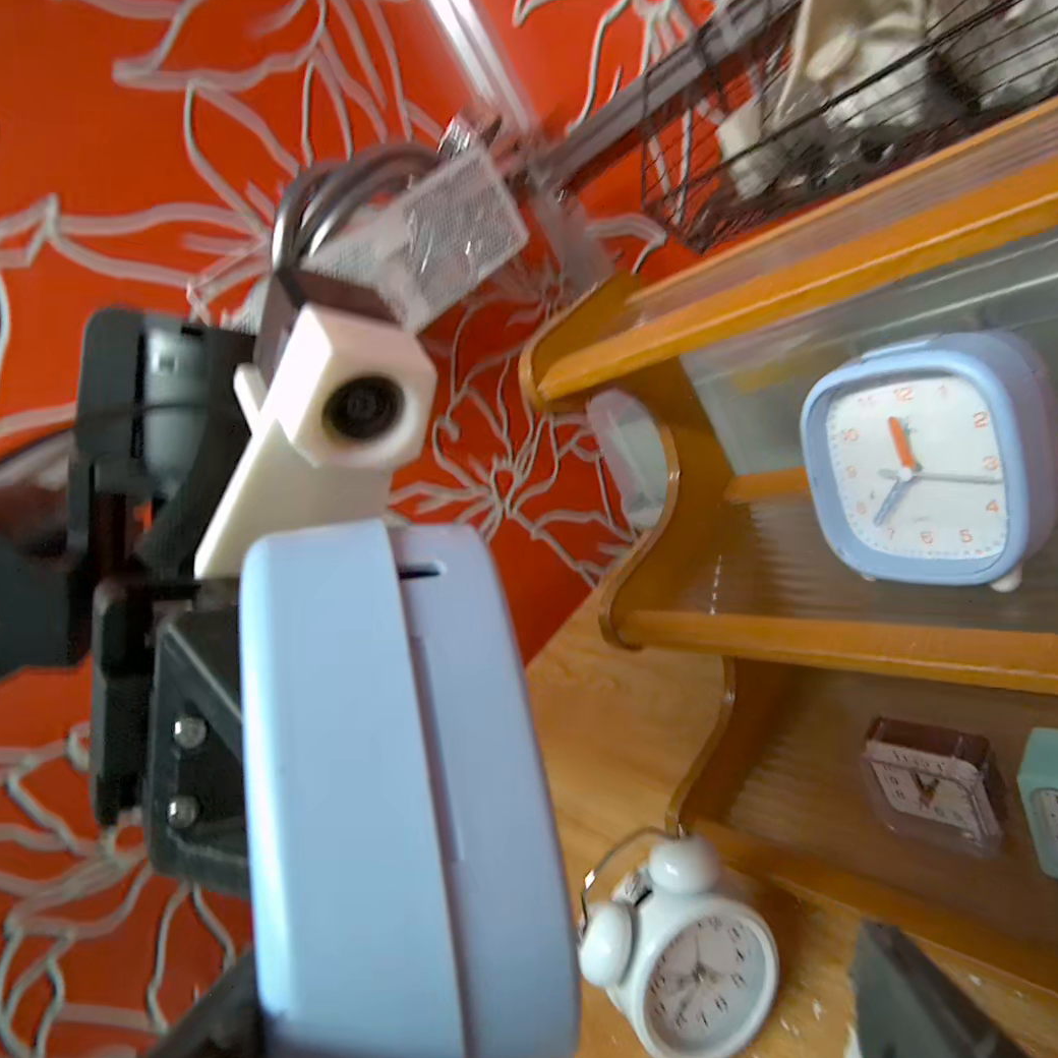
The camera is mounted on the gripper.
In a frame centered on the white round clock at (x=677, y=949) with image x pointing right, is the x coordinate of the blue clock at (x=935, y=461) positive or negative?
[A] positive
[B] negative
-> A
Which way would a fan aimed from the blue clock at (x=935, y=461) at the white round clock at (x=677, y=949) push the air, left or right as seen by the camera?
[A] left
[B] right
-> A
